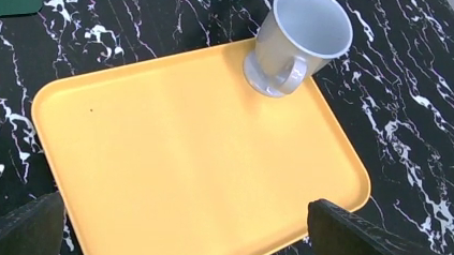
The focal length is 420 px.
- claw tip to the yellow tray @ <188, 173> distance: 24.8 cm
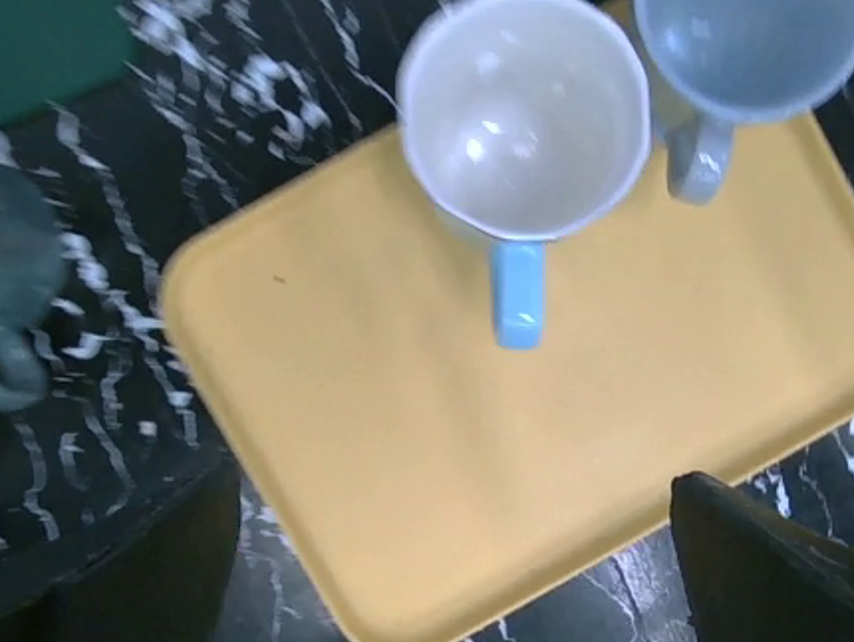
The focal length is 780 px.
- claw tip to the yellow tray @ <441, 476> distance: 22.0 cm
